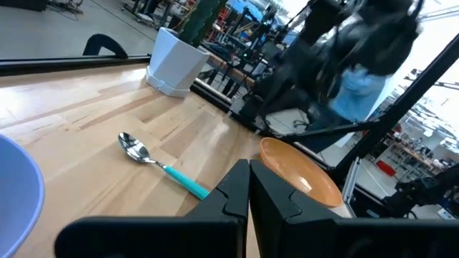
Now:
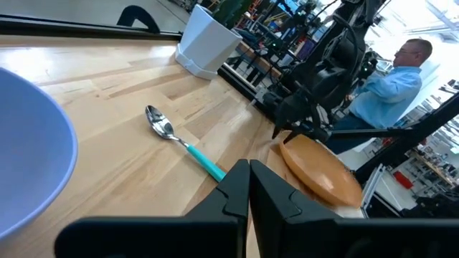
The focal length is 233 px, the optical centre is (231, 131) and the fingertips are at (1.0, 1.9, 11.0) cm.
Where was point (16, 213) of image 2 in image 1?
out of view
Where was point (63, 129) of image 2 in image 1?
[26, 170]
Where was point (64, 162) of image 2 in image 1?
[31, 203]
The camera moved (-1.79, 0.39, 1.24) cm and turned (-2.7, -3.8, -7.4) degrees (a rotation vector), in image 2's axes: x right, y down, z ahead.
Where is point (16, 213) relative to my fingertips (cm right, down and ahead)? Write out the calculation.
In image 1: out of view, so can't triangulate
Depth ≈ 16.8 cm
Right of the camera ≈ -15.7 cm
Down from the camera ≈ 6.0 cm
From the fingertips = (right, down, depth) − fingertips = (-15.7, 6.0, 16.8) − (1.0, 1.9, 11.0) = (-16.7, 4.1, 5.8) cm
Is that point where the fingertips would close? no
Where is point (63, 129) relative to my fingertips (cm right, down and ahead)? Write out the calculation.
In image 1: (26, 170)
Lens distortion: small, but the parallax is too slight for a reliable depth
Depth ≈ 16.2 cm
Right of the camera = (x − centre x) × depth ÷ focal length = (63 − 231) × 16.2 ÷ 233 = -11.7 cm
Down from the camera = (y − centre y) × depth ÷ focal length = (129 − 131) × 16.2 ÷ 233 = -0.1 cm
From the fingertips = (right, down, depth) − fingertips = (-11.7, -0.1, 16.2) − (1.0, 1.9, 11.0) = (-12.7, -2.0, 5.2) cm
Is that point where the fingertips would close? no
